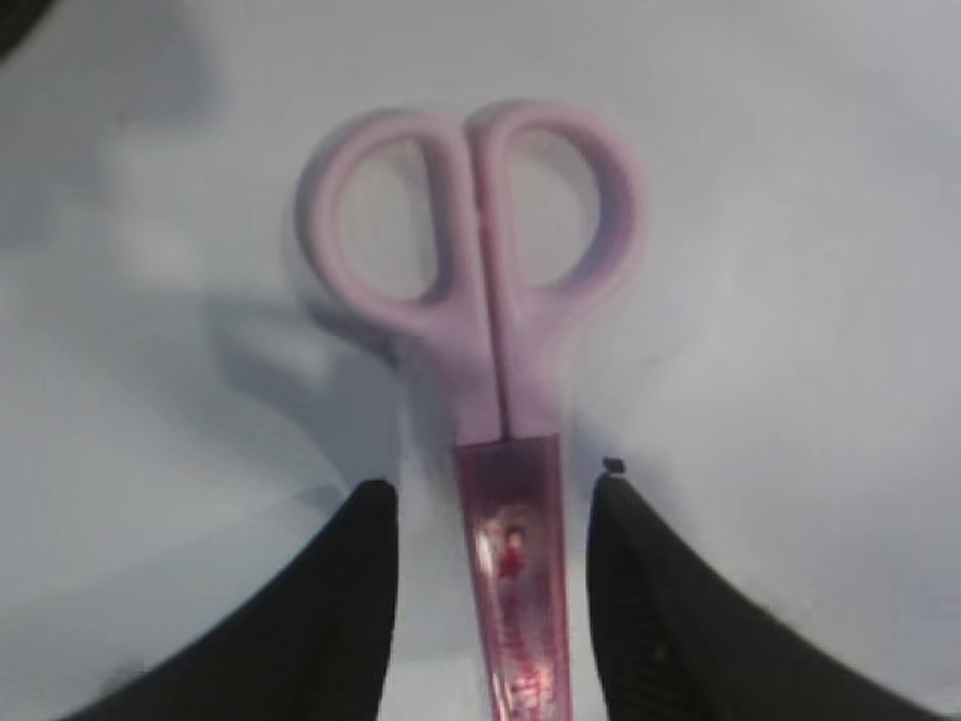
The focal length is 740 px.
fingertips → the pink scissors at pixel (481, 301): 3.8 centimeters
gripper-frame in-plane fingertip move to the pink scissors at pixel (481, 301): 0.2 centimeters left, 3.6 centimeters up
